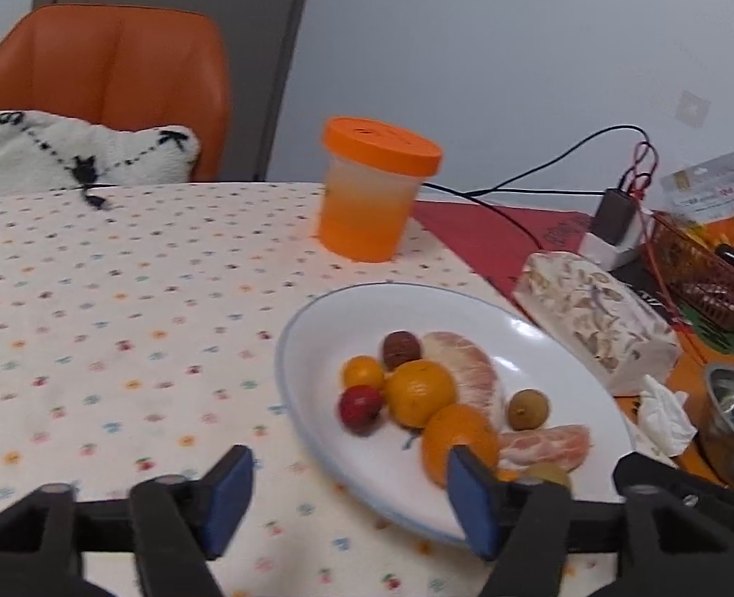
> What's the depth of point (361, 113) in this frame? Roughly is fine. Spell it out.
One thousand four hundred twenty millimetres.
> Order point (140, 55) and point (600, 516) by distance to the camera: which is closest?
Point (600, 516).
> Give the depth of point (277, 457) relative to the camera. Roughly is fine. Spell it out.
Two hundred forty-eight millimetres.
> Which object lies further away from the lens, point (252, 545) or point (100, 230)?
Point (100, 230).
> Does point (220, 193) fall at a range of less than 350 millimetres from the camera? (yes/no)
No.
